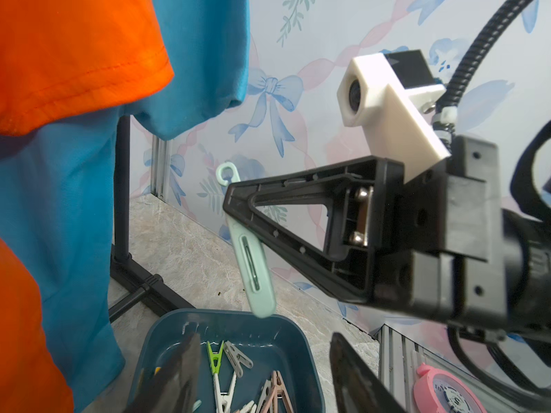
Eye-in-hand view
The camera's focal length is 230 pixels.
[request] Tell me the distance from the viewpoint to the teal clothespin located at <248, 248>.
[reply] 12.1 cm
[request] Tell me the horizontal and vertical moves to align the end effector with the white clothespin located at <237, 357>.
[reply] Left: 4.7 cm; down: 29.1 cm
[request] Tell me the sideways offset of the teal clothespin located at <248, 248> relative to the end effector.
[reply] Left: 0.9 cm
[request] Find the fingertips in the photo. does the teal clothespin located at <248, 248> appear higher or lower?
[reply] Higher
